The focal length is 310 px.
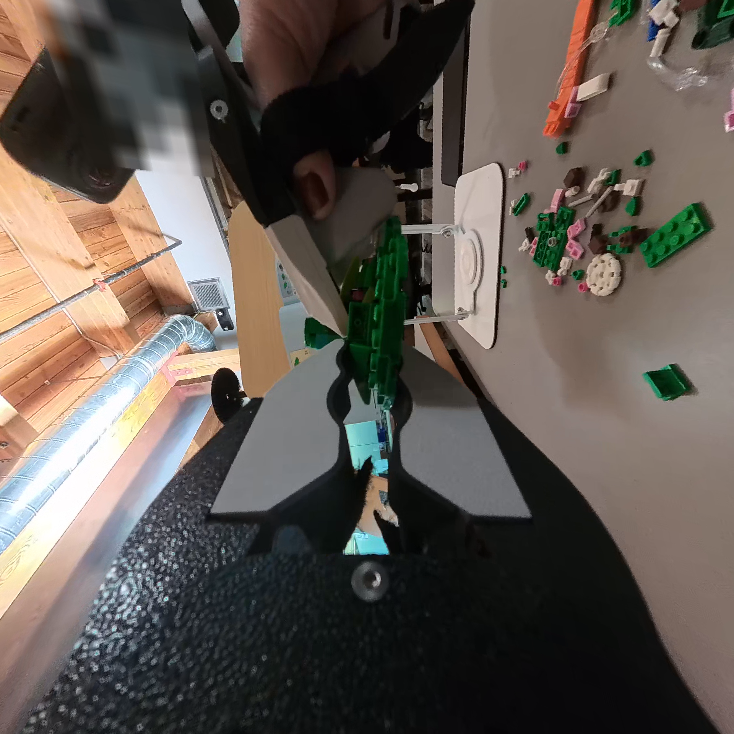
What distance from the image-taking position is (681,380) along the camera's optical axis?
17.1 cm

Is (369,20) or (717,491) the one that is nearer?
(369,20)

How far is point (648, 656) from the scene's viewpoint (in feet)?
0.148

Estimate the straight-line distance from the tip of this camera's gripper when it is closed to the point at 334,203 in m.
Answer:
0.062

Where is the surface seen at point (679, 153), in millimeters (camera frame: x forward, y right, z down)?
(158, 160, -109)

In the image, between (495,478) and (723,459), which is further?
(723,459)

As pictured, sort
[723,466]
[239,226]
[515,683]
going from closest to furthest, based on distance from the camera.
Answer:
[515,683], [723,466], [239,226]

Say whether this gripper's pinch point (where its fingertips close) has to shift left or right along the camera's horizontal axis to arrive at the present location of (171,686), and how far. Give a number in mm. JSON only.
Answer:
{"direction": "left", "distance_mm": 25}

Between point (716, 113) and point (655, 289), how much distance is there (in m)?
0.081

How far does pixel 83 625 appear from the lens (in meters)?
1.712

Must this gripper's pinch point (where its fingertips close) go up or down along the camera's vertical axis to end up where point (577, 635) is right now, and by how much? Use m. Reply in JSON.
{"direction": "down", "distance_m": 0.048}

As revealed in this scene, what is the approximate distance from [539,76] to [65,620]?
2.778 m

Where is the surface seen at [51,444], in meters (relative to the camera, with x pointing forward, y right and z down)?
(1.692, -1.732, 0.428)

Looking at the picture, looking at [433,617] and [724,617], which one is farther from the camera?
[724,617]

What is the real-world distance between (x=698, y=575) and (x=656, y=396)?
0.337ft

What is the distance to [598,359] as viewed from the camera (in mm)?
232

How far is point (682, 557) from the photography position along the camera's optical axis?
185 millimetres

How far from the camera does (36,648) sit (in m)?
1.540

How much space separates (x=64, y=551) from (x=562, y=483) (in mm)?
2775

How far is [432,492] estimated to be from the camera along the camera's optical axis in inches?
2.64

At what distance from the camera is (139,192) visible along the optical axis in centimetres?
328.5

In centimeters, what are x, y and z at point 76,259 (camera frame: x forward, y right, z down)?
(246.6, -232.8, -86.2)

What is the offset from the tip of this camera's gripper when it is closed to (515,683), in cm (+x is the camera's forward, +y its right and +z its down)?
(-10.4, 1.9, 5.0)

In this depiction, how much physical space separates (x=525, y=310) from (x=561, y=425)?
12.1 cm

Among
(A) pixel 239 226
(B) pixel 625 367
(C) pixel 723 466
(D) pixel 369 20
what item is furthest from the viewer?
(A) pixel 239 226

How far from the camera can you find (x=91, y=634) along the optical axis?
0.153 ft

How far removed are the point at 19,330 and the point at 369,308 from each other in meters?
2.634
